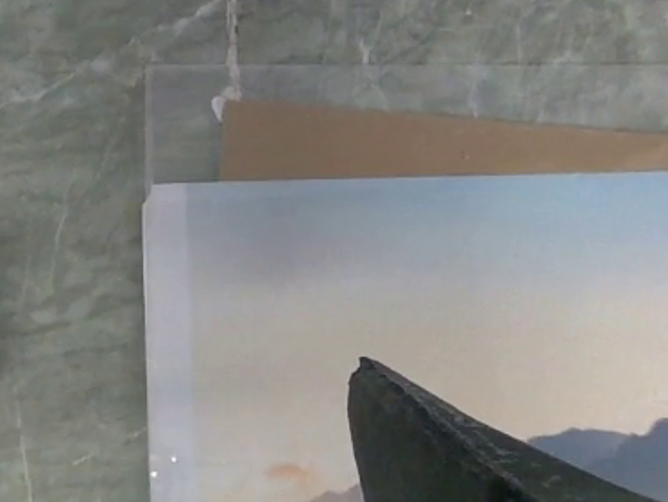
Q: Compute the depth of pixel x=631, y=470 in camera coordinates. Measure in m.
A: About 0.324 meters.
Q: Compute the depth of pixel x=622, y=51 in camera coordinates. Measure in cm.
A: About 34.9 centimeters.
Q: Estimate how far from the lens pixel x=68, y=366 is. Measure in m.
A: About 0.282 meters.
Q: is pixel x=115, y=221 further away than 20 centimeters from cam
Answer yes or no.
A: Yes.
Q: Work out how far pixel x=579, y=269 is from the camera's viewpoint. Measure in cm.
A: About 33.0 centimeters.
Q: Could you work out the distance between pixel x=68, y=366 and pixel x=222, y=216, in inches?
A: About 3.3 inches.
